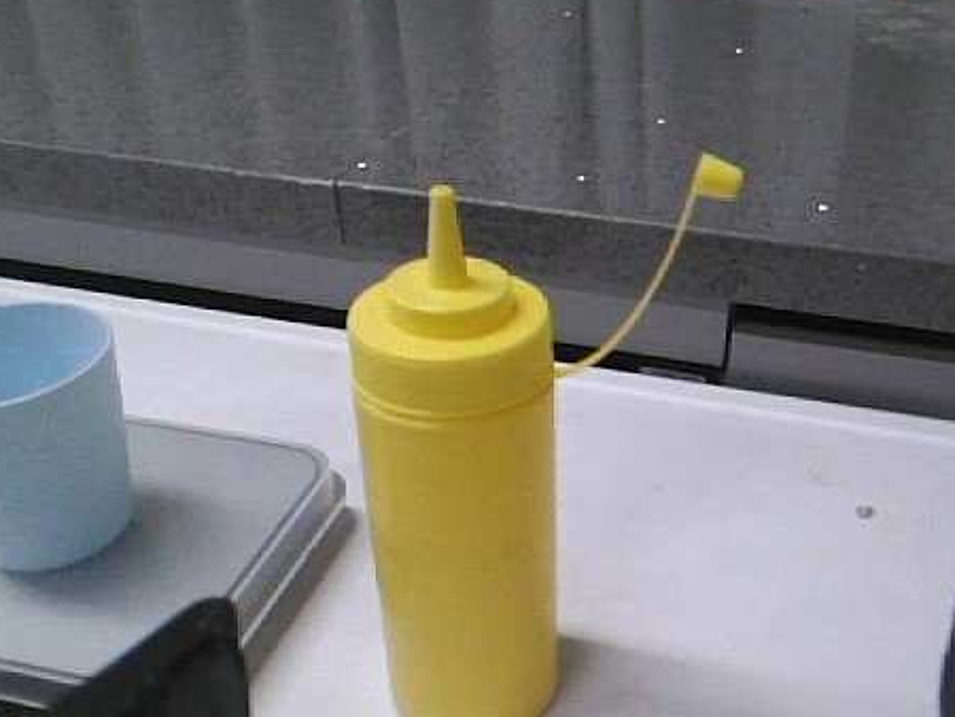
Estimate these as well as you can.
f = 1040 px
Along the tool axis, the cup sits beyond the tool tip by 0.23 m.
The side offset from the fingertips to the cup works out to 0.20 m left.
To be level with the scale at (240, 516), the gripper must still advance 0.28 m.
The left/right gap between the gripper fingers and the scale measures 0.15 m left.
